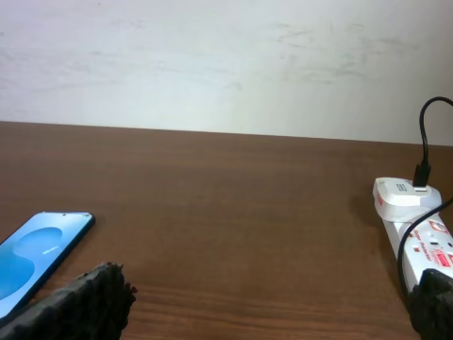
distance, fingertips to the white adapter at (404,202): 29.0 centimetres
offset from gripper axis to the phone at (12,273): left 25.2 centimetres, down 14.2 centimetres
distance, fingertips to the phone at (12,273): 32.6 centimetres
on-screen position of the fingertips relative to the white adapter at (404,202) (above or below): below
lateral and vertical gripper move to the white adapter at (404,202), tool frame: right 14.7 centimetres, down 10.6 centimetres
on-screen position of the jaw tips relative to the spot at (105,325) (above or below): above
